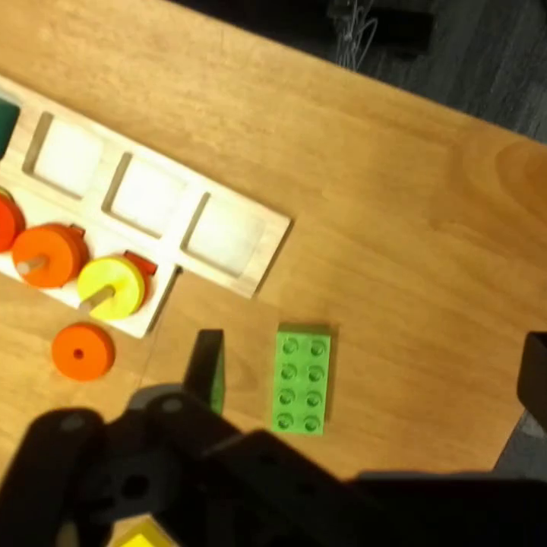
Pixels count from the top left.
The breadth of the orange circle @ x=83, y=354 is about 0.04 meters.
Relative to the camera, the orange circle @ x=83, y=354 sits at a depth of 0.35 meters.
